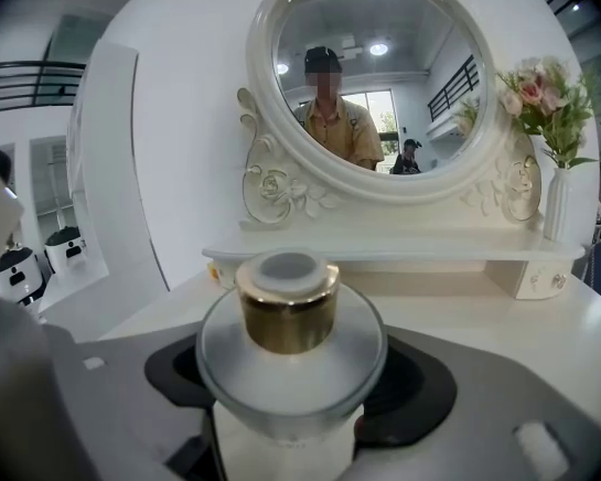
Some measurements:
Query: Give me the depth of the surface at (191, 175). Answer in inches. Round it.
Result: 17
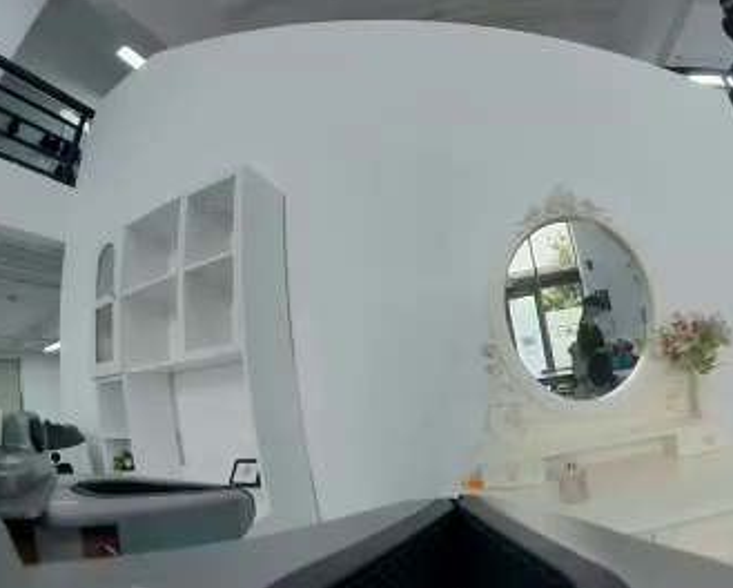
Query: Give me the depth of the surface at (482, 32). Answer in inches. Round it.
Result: 49
